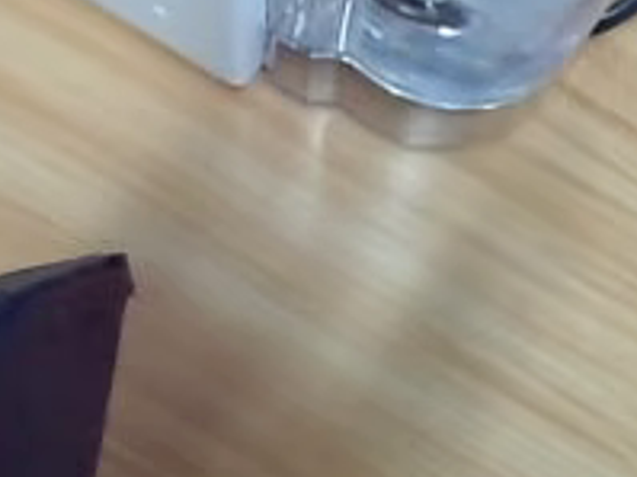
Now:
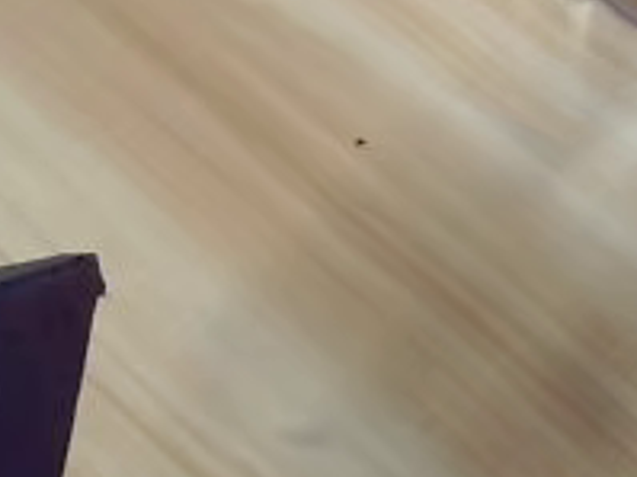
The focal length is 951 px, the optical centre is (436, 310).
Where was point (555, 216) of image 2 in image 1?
[321, 387]
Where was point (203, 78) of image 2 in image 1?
out of view
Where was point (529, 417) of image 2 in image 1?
out of view
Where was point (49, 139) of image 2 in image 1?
out of view
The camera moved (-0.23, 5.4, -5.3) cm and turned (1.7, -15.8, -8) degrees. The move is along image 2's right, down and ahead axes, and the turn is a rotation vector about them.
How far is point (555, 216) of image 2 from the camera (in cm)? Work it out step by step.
In image 1: (321, 387)
Lens distortion: small
Corrected for the turn = (321, 387) rotated by (-1.7, 15.8, 8) degrees = (572, 417)
Parallax in y = 417 - 216 = 201 px
Pixels from centre = 417 - 310 = 107 px
Depth = (focal length * move down - pixels from centre * move ahead) / parallax = (951 * 5.4 - 107 * (-5.3)) / 201 = (5135.4 - (-567.1)) / 201 = 5702.5 / 201 = 28.4 cm
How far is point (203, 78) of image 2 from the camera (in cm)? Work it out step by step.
In image 1: out of view, so can't triangulate
Depth ~ 30.0 cm
